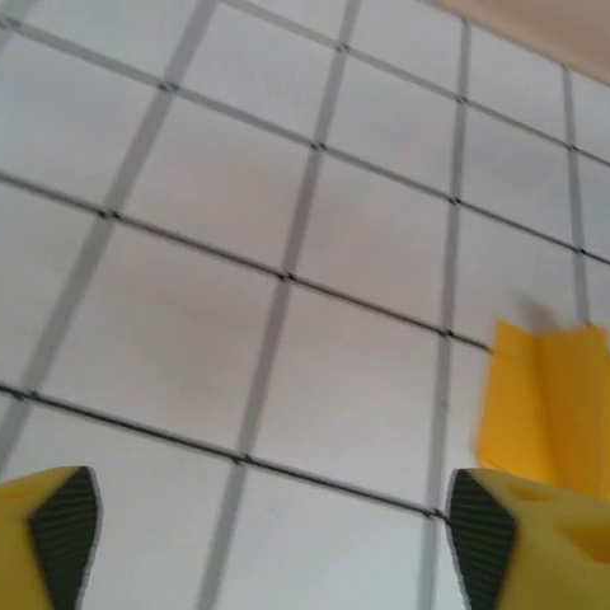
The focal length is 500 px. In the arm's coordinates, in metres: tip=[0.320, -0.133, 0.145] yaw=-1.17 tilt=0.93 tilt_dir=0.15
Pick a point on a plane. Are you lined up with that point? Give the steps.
Plane: pixel (573, 406)
Spot straight below the gripper: (169, 514)
Offset right in the picture ≈ 0.215 m
Offset up in the picture ≈ 0.058 m
Picture right, in the arm's axes = (cos(yaw), sin(yaw)) = (cos(-1.17), sin(-1.17)) = (0.390, -0.921)
Picture up, in the arm's axes = (-sin(yaw), cos(yaw)) = (0.921, 0.390)
Move = offset right · picture right + offset up · picture up = 0.215 · (0.390, -0.921) + 0.058 · (0.921, 0.390) = (0.137, -0.175) m
Target = tip + move = (0.320, -0.133) + (0.137, -0.175) = (0.457, -0.308) m
Distance to move = √(0.137² + (-0.175)²) = 0.222 m
Lined up (within 0.02 m)? 0.222 ≥ 0.02, so no
